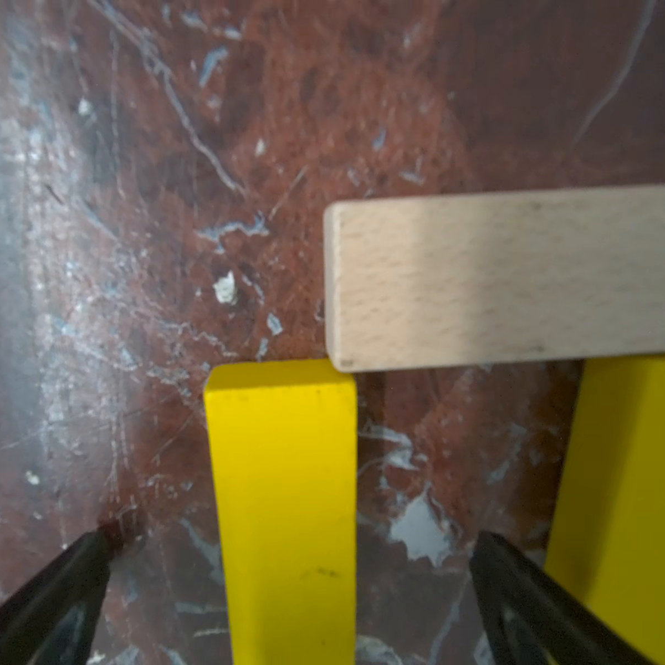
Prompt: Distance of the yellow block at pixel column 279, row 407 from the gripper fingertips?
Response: about 4.4 centimetres

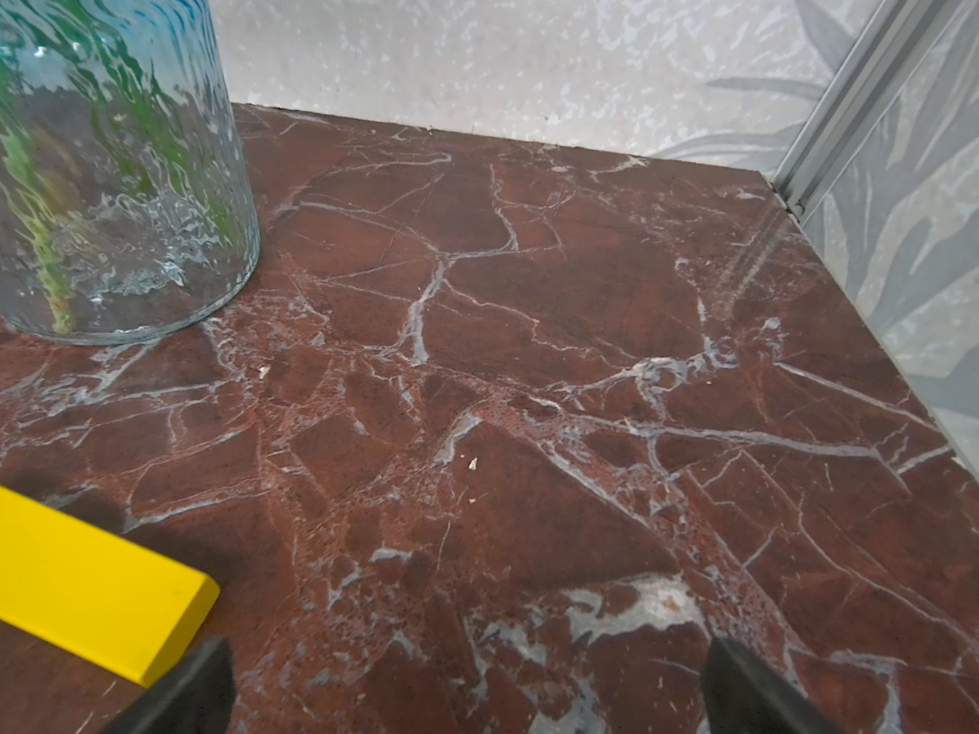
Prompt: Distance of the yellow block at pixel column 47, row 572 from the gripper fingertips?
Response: about 14.3 centimetres

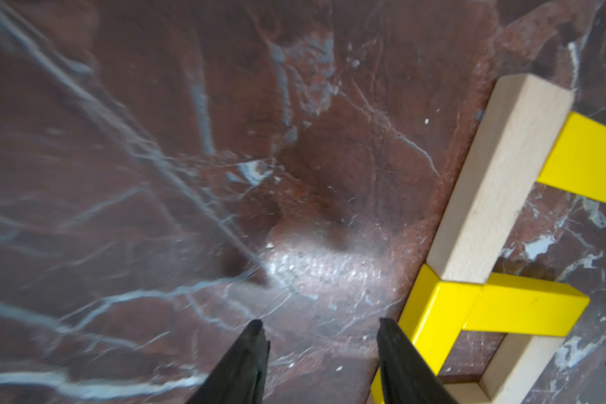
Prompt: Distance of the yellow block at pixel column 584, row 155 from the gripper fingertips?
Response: about 14.1 centimetres

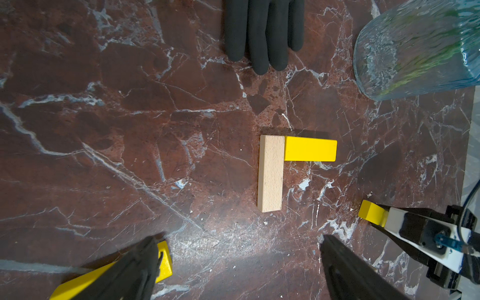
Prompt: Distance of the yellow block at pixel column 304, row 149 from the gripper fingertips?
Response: about 16.3 centimetres

